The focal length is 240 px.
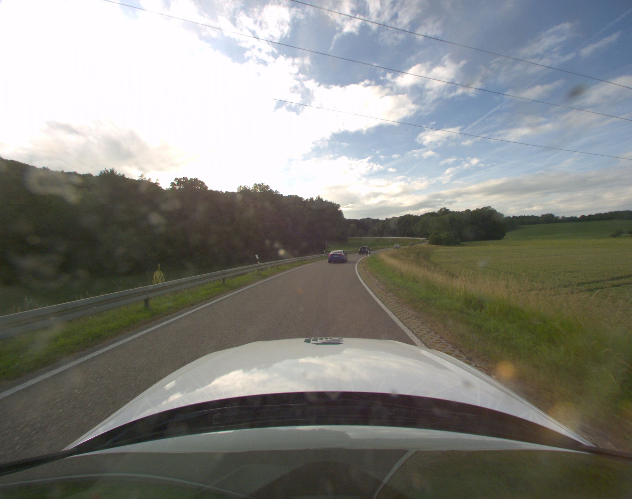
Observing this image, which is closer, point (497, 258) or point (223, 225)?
point (497, 258)

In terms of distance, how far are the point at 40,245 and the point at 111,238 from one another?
14.8 m

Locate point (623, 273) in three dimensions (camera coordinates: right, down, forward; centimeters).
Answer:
(3330, 269, 2599)

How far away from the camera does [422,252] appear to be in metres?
68.4

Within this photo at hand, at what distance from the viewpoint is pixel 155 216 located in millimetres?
58166

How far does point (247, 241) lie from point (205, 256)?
37.9 ft

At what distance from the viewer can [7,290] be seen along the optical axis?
1621 inches

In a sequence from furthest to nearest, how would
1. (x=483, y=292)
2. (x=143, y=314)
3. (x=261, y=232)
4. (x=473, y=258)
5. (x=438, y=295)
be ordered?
1. (x=261, y=232)
2. (x=473, y=258)
3. (x=438, y=295)
4. (x=483, y=292)
5. (x=143, y=314)

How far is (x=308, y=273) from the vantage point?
1571 centimetres

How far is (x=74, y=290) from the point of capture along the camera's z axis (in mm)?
39743

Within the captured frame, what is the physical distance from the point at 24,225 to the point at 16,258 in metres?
6.82

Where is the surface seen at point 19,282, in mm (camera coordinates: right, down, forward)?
(-57078, 6471, 44884)

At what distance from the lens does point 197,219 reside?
61.0 metres

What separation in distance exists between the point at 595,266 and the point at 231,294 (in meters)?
45.9

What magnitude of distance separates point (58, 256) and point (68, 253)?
1.91 metres

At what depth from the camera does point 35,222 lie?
45.8 m

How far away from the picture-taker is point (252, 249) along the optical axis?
70.4 m

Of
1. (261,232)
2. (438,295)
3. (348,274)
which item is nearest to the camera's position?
(438,295)

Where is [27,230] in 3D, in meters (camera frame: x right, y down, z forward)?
(-56.49, -3.41, 45.68)

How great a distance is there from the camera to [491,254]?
55.7 m

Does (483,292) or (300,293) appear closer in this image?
(483,292)

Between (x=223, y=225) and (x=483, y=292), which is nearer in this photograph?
(x=483, y=292)

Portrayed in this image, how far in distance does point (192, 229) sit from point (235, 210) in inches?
567
